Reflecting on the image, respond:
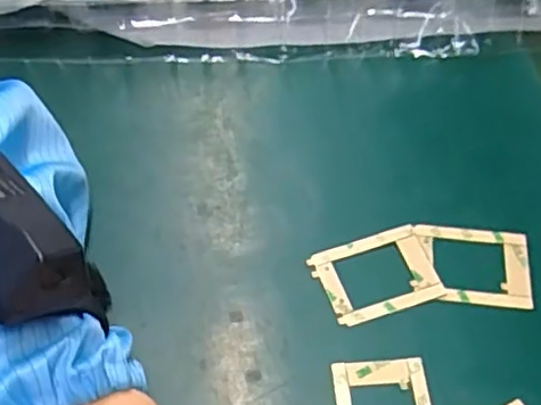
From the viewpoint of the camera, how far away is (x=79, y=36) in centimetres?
40.1

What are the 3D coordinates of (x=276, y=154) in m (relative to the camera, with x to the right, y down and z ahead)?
(0.002, -0.026, 0.367)

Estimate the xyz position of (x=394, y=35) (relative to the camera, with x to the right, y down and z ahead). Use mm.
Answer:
(70, -96, 406)

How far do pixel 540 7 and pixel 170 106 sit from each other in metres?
0.218

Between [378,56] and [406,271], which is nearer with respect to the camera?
[406,271]

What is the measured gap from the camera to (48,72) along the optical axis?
404 mm

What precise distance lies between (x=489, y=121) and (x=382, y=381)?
6.44 inches

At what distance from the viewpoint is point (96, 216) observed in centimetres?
34.5

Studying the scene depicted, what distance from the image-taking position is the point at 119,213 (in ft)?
1.149

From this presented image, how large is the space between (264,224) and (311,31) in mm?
129

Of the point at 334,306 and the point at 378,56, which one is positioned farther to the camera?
the point at 378,56

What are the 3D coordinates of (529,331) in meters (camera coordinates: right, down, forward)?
(0.115, 0.058, 0.318)

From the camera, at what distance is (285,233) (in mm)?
342

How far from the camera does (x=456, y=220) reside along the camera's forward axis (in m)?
0.348

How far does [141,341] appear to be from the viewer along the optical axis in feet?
1.021

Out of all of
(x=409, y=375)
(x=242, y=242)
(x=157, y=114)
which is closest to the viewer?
(x=409, y=375)

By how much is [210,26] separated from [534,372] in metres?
0.253

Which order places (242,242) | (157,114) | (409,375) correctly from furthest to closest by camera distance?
1. (157,114)
2. (242,242)
3. (409,375)

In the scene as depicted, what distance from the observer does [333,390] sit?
0.989 ft

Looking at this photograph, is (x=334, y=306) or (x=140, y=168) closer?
(x=334, y=306)

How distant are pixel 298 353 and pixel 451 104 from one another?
0.170m

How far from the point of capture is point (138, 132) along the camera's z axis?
1.257ft

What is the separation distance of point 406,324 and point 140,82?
20.6 cm
